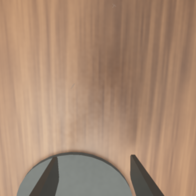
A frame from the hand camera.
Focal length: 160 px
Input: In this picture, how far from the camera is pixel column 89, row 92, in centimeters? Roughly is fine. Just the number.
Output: 11
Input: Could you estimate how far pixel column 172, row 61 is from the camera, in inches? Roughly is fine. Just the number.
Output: 4
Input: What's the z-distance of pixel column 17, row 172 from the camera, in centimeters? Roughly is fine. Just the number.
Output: 12
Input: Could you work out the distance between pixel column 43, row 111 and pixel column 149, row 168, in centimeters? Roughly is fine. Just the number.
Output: 9
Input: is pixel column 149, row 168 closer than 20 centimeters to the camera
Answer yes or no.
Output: yes
